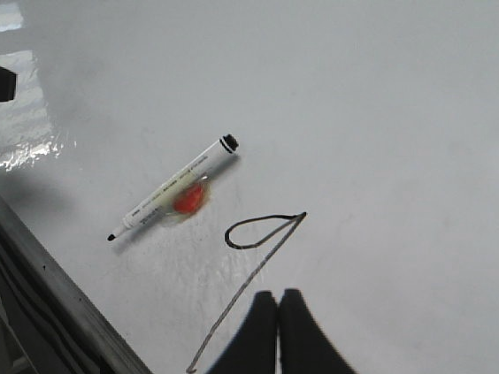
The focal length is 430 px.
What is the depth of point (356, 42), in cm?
36.0
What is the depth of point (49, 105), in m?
0.516
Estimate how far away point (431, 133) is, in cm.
30.4
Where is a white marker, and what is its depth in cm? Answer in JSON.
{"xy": [223, 149], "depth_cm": 35.9}
